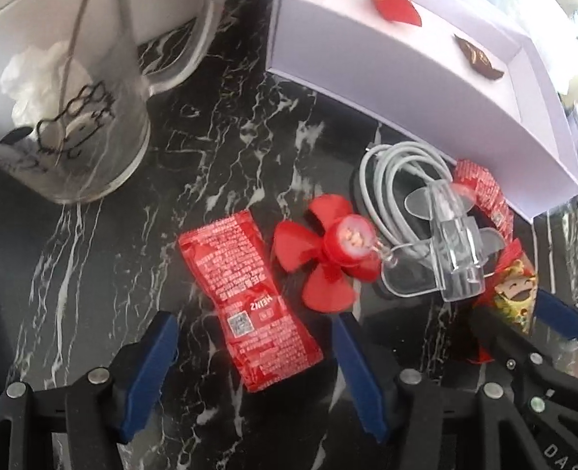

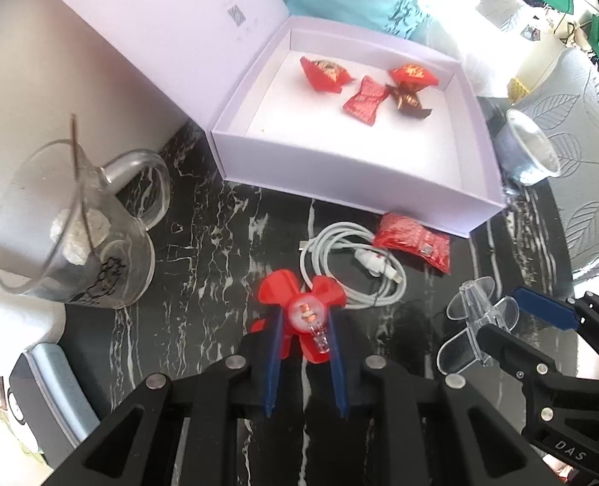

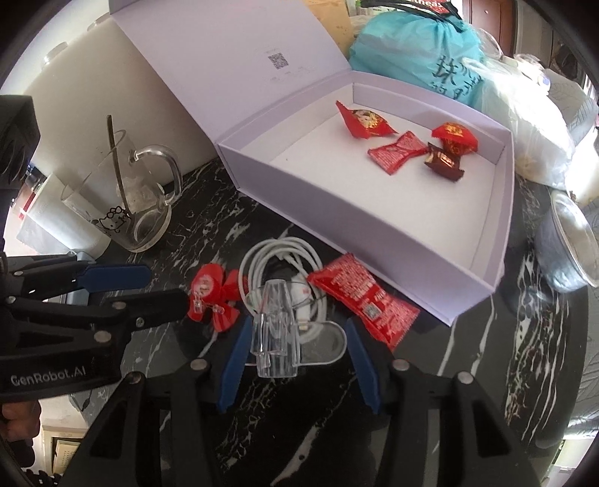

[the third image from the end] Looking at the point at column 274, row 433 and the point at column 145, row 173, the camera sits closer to the point at column 274, row 433.
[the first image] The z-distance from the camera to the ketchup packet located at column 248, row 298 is 12.0 centimetres.
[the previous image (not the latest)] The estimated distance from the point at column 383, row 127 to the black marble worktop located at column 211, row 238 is 19.4 centimetres.
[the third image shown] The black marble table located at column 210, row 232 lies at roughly 20.2 centimetres from the camera.
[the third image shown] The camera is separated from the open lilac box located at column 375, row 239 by 13.2 centimetres.
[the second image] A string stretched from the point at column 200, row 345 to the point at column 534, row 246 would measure 35.2 centimetres.
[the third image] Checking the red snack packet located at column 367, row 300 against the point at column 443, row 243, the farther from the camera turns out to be the point at column 443, row 243.
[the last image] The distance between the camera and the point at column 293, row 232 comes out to 18.8 centimetres.
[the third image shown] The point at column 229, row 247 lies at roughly 19.2 centimetres from the camera.
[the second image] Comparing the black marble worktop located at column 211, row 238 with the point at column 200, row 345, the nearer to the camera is the point at column 200, row 345.
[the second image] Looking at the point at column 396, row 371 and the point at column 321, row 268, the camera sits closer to the point at column 396, row 371.
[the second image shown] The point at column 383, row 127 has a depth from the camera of 23.6 centimetres.
